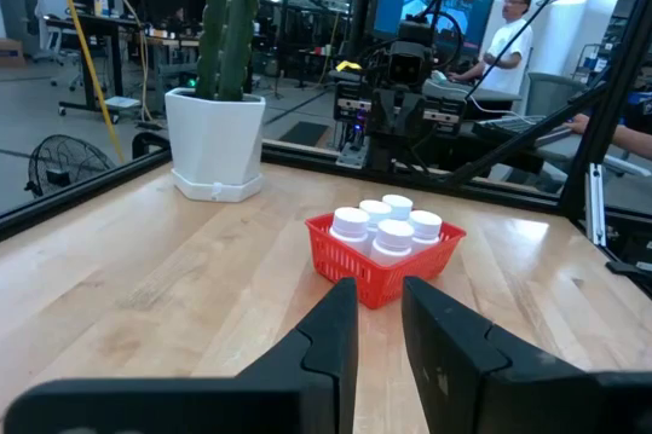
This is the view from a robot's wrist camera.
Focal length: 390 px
How much left-right adjustment before the fingers are lined up with the red basket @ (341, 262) in inches? Left: 0.4 inches
Would a move to the left bring the gripper in line with the bottle @ (392, 250)? Write 1 for yes and 0 for no. 0
What's the remaining forward stroke to the bottle @ (392, 250) in inches? 9.9 inches
how far ahead along the gripper direction is the red basket
Measure in inches. 9.9 inches
